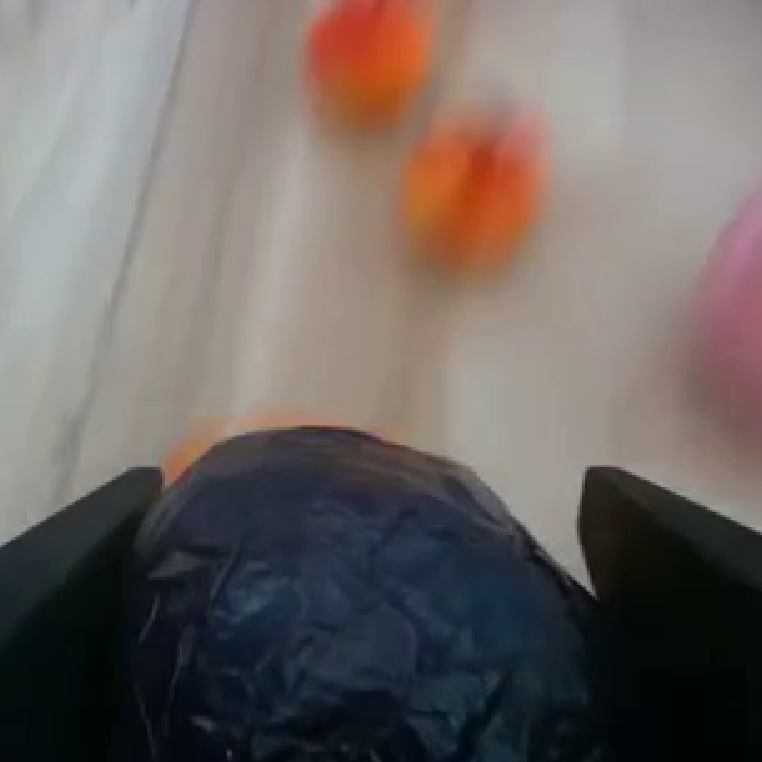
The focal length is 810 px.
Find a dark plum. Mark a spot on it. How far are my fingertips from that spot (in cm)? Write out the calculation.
Where the fingertips would meet: pixel (388, 505), depth ≈ 11.0 cm
Dark plum: pixel (358, 630), depth ≈ 7.4 cm
Forward = object depth - fingertip depth = 7.4 - 11.0 = -3.6 cm
Right of the fingertips ≈ -0.6 cm
Down from the fingertips ≈ 0.5 cm
Total distance = √(forward² + right² + down²) = √((-3.6)² + (-0.6)² + 0.5²) = 3.7 cm
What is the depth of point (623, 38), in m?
0.223
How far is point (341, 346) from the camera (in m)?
0.182
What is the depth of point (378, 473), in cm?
8.9
